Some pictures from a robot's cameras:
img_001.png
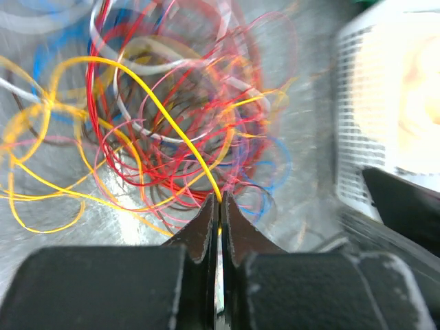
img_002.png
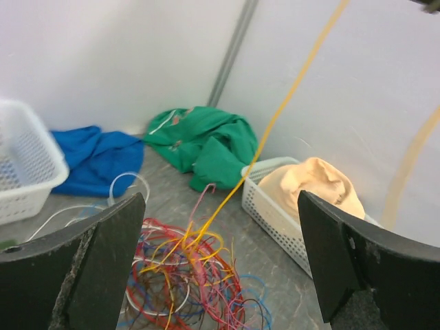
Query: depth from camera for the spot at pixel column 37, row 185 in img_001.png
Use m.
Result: 0.219 m from the camera.
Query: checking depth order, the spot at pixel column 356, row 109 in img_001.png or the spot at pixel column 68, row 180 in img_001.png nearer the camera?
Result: Going with the spot at pixel column 68, row 180 in img_001.png.
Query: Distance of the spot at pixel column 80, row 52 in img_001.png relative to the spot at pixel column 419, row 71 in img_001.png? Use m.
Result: 0.393 m
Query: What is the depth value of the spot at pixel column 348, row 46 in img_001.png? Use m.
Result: About 0.390 m from the camera.
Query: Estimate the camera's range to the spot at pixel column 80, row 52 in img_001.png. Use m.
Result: The spot at pixel column 80, row 52 in img_001.png sits about 0.225 m away.
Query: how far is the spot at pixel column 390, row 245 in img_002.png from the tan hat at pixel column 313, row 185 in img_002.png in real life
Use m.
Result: About 0.624 m.
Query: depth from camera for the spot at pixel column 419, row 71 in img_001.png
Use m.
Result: It's 0.343 m away.
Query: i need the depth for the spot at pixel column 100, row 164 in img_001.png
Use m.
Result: It's 0.245 m away.
